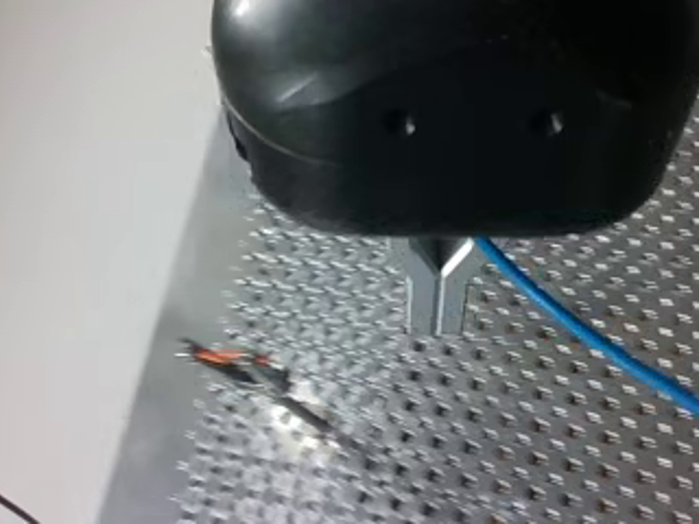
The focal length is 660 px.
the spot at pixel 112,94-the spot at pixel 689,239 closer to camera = The spot at pixel 689,239
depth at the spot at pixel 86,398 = 0.479 m
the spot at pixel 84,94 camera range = 0.620 m
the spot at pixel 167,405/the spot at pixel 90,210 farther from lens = The spot at pixel 90,210
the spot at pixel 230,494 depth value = 0.427 m
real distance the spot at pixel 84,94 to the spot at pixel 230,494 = 0.392 m
